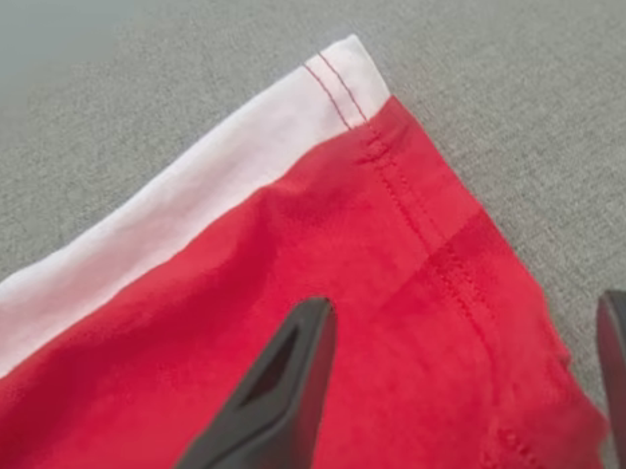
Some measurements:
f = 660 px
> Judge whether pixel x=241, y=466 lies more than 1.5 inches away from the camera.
yes
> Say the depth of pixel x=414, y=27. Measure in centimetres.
24.1 centimetres.
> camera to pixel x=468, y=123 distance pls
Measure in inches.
Maybe 7.6 inches.
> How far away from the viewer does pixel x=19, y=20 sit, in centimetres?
It's 66.7 centimetres away.
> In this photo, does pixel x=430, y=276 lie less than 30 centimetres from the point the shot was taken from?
yes
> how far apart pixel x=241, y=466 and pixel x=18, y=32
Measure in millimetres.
681 millimetres or so.
